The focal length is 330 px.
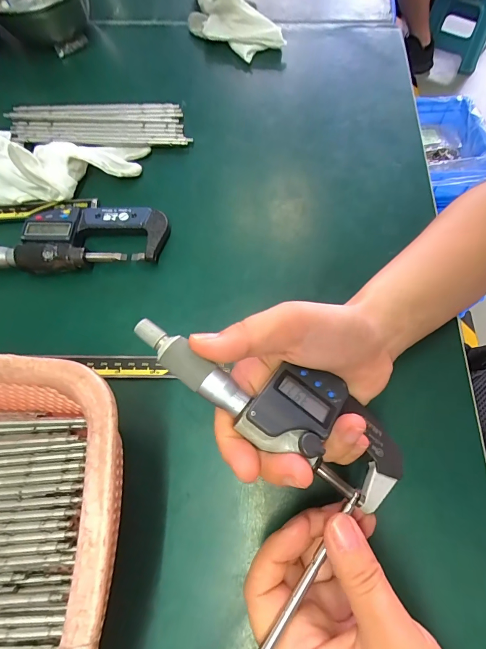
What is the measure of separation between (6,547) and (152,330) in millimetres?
160

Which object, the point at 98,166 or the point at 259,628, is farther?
the point at 98,166

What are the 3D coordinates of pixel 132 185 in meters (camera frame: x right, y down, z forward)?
(-0.097, -0.125, 0.331)

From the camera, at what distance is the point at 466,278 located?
0.215 metres

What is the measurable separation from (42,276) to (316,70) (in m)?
0.343

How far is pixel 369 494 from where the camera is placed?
164mm

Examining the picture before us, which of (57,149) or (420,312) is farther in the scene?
(57,149)

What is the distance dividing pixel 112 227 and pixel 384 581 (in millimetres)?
306

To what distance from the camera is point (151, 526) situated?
0.221 m

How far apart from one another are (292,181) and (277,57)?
0.503 feet

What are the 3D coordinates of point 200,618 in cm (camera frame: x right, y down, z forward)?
(-2.5, 18.1, 20.1)

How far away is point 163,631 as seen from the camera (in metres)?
0.197

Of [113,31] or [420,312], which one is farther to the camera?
[113,31]

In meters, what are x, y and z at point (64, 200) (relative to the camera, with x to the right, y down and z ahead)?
(-0.149, -0.105, 0.318)

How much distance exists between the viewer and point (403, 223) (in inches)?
11.19

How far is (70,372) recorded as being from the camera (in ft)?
0.614

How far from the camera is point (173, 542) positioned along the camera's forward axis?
216 mm

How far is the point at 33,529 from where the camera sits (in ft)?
0.690

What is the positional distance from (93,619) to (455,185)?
1052 mm

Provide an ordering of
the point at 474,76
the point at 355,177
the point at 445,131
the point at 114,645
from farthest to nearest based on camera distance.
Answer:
the point at 474,76, the point at 445,131, the point at 355,177, the point at 114,645

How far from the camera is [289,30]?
1.288 feet

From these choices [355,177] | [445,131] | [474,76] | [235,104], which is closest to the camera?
[355,177]

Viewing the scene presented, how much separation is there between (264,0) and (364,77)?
166mm
